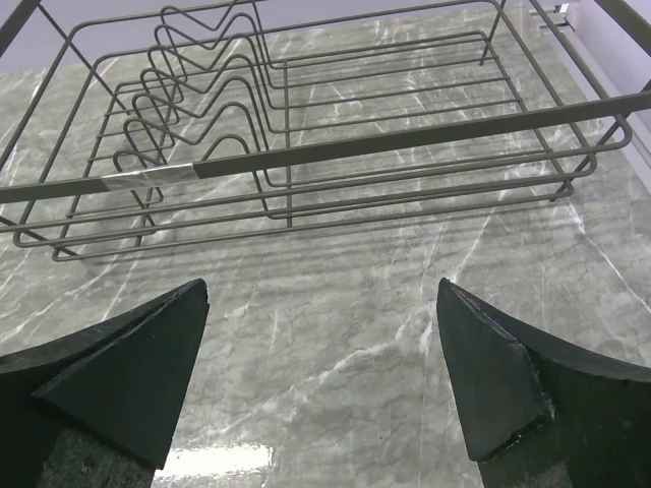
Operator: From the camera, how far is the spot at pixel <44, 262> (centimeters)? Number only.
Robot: 31.0
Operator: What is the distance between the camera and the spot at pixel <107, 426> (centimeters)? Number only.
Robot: 8.6
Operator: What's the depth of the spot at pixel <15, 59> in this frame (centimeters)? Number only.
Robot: 47.1
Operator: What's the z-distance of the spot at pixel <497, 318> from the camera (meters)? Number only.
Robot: 0.106
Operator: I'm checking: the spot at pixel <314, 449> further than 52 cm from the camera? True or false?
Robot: False.
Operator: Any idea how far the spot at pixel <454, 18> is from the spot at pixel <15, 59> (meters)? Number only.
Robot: 0.515
